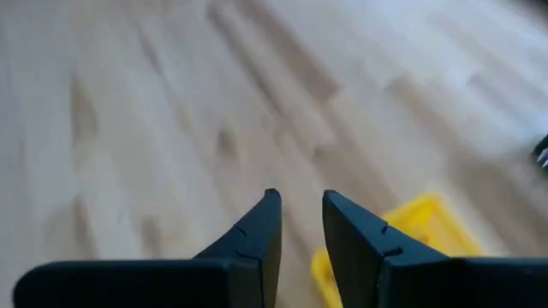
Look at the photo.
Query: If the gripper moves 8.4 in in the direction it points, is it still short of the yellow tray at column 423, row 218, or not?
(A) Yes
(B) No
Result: B
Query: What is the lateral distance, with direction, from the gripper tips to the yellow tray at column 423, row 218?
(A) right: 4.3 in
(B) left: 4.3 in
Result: A
